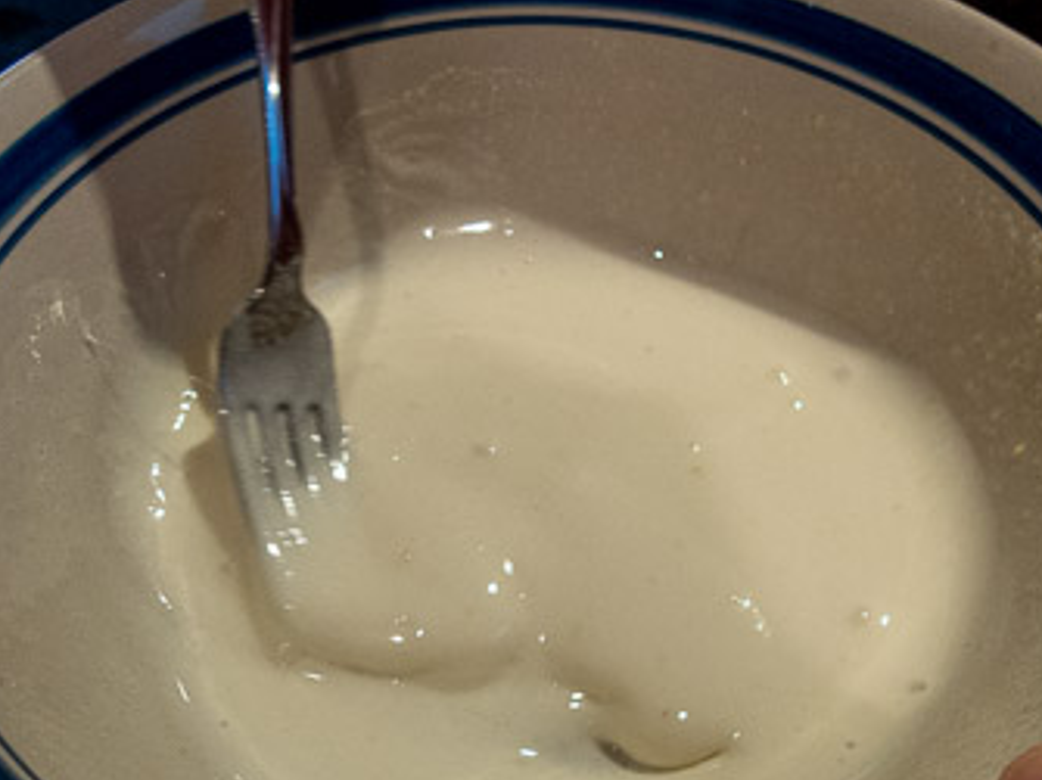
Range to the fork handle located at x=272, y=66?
Around 39.6cm
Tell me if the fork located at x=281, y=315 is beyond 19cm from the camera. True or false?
True
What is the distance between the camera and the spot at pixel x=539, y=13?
Around 42.5cm
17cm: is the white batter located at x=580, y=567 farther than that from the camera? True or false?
True
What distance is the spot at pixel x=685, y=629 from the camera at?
Around 38.3cm
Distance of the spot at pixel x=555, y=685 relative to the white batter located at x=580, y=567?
Around 2.6cm
